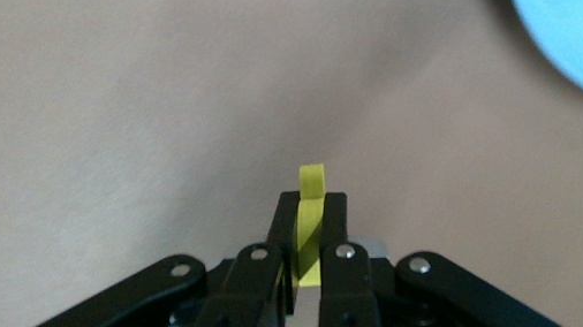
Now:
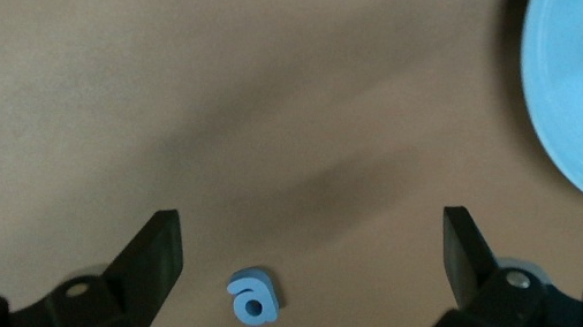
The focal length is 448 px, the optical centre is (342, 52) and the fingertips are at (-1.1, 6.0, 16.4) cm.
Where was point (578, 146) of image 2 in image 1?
out of view
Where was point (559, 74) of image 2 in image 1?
[561, 1]
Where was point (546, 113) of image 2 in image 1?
[561, 42]
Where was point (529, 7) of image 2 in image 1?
out of view
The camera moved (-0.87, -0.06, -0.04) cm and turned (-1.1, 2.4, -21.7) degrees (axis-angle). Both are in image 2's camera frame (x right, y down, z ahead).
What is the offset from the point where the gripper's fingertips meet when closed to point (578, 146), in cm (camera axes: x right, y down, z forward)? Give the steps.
Same point in image 1: out of view, so can't triangulate
Depth ≈ 23.1 cm
Right of the camera = (x - centre x) * depth / focal length = (578 - 342) * 23.1 / 448 = 12.2 cm
Down from the camera = (y - centre y) * depth / focal length = (146 - 52) * 23.1 / 448 = 4.8 cm
Offset = (right, down, depth) - fingertips = (12.2, 4.8, 23.1) - (-1.1, 6.0, 16.4) = (13.3, -1.2, 6.7) cm
Between the fingers? no
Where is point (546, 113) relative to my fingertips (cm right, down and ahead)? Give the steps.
Same point in image 1: (561, 42)
Lens distortion: small
Without the rotation = (561, 42) rotated by (1.1, -2.4, 21.7) degrees = (528, 110)
Parallax in x = 528 - 546 = -18 px
Pixels from centre = 528 - 342 = 186 px
Depth = (focal length * move right - pixels from centre * move ahead) / parallax = (448 * (-0.87) - 186 * (-0.04)) / (-18) = (-389.76 - (-7.44)) / (-18) = -382.32 / (-18) = 21.2 cm
Right of the camera = (x - centre x) * depth / focal length = (546 - 342) * 21.2 / 448 = 9.7 cm
Down from the camera = (y - centre y) * depth / focal length = (113 - 52) * 21.2 / 448 = 2.9 cm
Offset = (right, down, depth) - fingertips = (9.7, 2.9, 21.2) - (-1.1, 6.0, 16.4) = (10.8, -3.1, 4.8) cm
Between the fingers? no
